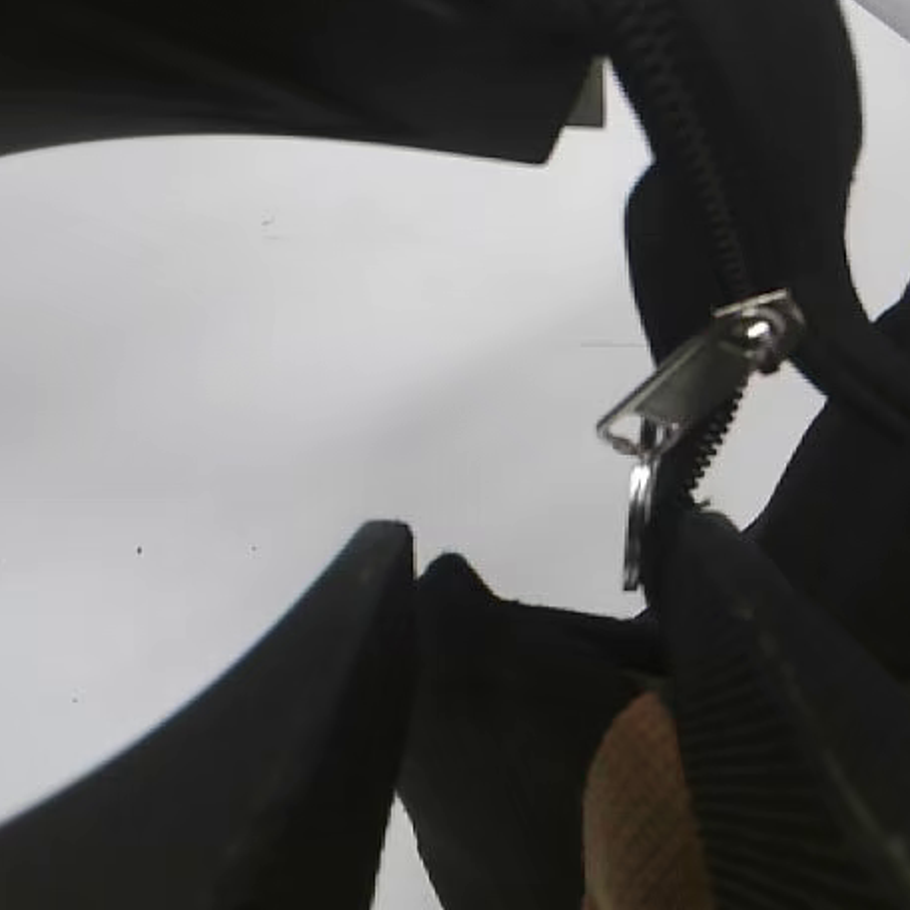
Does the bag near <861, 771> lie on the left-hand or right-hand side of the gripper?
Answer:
right
